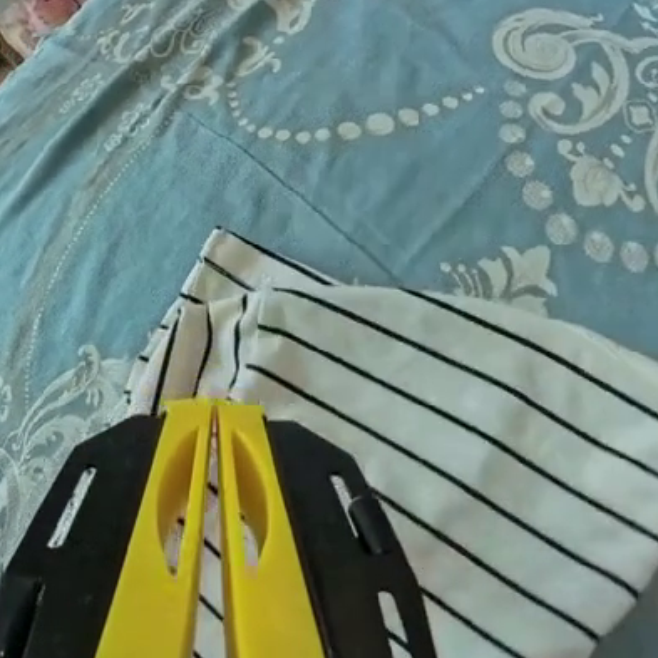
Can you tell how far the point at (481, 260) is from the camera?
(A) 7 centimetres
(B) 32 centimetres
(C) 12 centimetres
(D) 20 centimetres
B
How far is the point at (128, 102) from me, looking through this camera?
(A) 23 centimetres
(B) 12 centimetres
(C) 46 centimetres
C
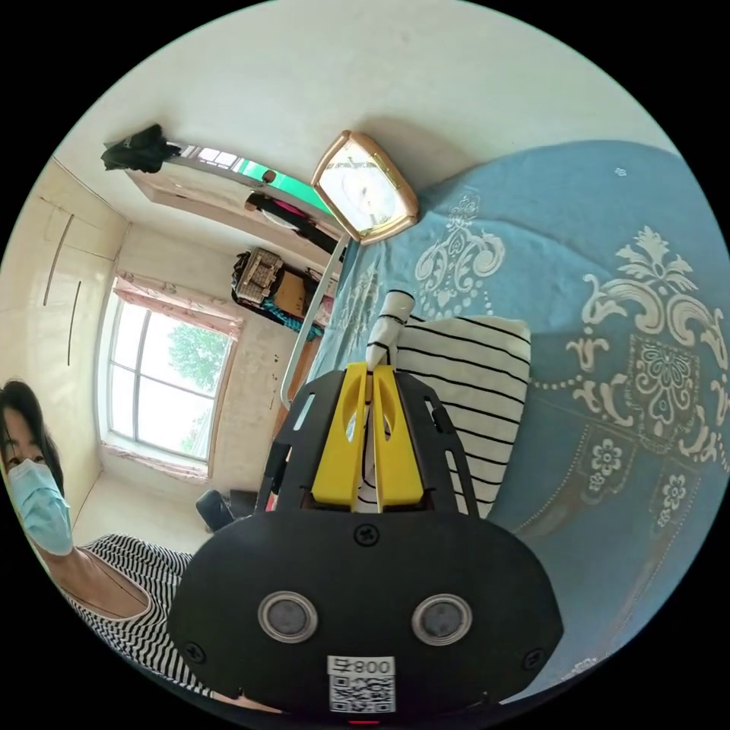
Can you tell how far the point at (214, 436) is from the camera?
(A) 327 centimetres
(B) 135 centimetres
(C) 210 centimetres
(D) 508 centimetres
A
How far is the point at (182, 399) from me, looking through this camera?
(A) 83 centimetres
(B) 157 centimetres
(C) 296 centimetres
C
